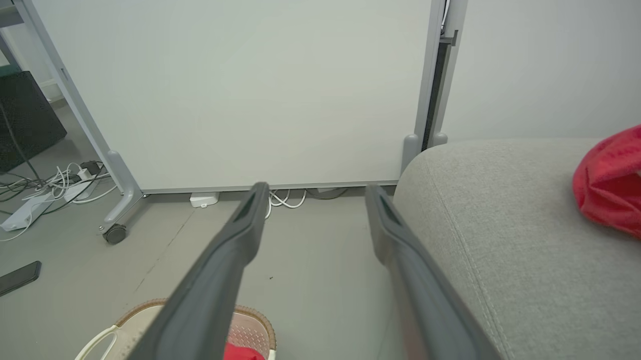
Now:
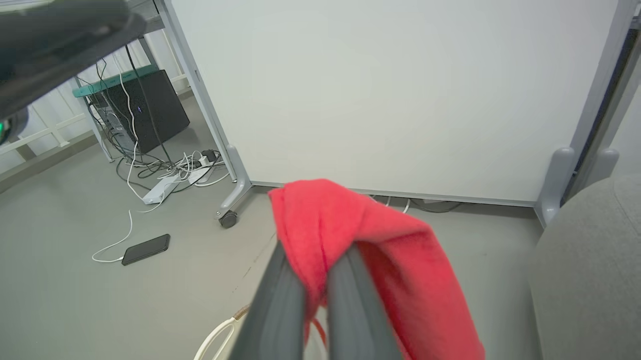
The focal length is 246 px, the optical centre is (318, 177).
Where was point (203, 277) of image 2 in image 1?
[85, 300]
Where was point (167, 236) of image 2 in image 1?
[37, 263]
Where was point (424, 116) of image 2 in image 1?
[303, 113]
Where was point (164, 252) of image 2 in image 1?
[33, 282]
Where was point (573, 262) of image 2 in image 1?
[402, 212]
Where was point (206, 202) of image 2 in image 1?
[88, 219]
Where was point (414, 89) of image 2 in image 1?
[291, 88]
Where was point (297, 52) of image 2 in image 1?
[176, 51]
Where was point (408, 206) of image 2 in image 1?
[305, 196]
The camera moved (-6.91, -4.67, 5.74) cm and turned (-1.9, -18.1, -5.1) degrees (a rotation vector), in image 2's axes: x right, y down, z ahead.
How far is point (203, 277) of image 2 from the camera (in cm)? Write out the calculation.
Same point in image 1: (85, 300)
Lens distortion: too large to triangulate
Estimated depth ≈ 72.6 cm
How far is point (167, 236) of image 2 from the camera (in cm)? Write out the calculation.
Same point in image 1: (37, 263)
Lens distortion: too large to triangulate
Estimated depth ≈ 90.5 cm
